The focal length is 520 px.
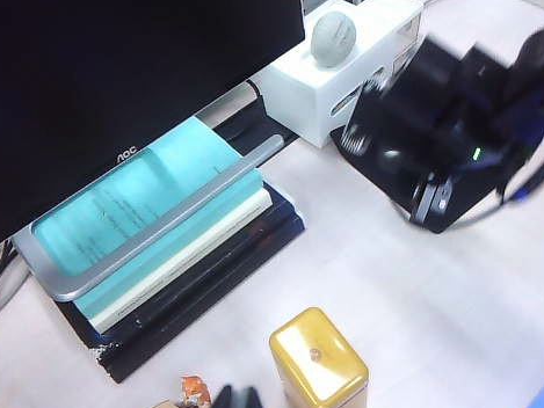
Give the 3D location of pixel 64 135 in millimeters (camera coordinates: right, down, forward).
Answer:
(-193, -65, 497)

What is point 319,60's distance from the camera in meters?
0.70

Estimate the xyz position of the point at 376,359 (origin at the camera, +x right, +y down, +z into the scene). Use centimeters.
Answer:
(11.7, 17.4, 59.2)

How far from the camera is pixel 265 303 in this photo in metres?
0.65

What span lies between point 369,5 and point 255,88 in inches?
8.28

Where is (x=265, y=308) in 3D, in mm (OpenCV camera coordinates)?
(-8, 127, 645)

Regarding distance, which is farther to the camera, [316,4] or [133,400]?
[316,4]

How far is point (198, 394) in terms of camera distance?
20.05 inches

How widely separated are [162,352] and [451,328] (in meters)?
0.34

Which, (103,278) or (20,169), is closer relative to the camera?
(20,169)

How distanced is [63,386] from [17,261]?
200mm

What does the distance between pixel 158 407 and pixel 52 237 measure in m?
0.24

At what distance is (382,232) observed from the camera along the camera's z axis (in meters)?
0.69

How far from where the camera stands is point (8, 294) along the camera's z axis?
0.70m

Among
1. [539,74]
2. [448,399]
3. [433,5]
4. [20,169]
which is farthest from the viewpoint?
[433,5]

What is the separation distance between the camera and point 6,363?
0.65 metres

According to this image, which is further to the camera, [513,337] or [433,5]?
[433,5]

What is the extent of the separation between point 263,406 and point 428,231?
296 mm

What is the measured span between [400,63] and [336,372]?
0.53 m

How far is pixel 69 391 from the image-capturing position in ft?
2.04

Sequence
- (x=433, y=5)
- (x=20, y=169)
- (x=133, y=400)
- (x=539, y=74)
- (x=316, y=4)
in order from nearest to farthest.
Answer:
(x=539, y=74) < (x=20, y=169) < (x=133, y=400) < (x=316, y=4) < (x=433, y=5)

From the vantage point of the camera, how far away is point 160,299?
618 millimetres

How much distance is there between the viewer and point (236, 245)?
2.123 ft
